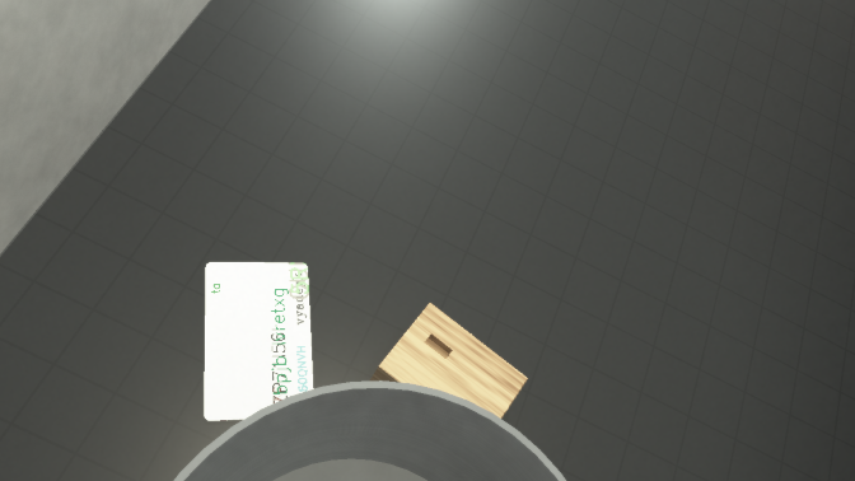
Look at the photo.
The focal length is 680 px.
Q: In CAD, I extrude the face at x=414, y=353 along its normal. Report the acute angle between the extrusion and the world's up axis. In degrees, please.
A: Around 0 deg
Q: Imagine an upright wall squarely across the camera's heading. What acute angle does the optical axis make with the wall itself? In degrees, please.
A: Around 30 deg
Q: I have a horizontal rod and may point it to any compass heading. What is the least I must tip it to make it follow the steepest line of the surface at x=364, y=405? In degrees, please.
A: Around 85 deg
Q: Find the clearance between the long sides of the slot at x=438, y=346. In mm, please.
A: Around 6 mm
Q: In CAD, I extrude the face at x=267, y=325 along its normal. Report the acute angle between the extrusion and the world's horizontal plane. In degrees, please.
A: Around 90 deg
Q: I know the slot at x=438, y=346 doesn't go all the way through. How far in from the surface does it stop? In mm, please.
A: Around 7 mm
